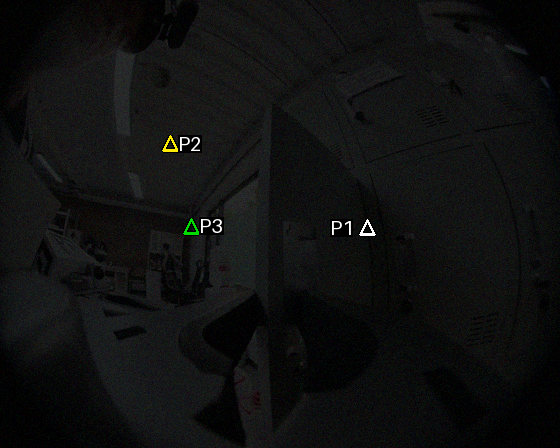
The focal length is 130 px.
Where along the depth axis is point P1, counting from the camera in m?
0.25 m
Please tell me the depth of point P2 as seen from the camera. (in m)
1.53 m
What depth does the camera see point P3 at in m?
3.86 m
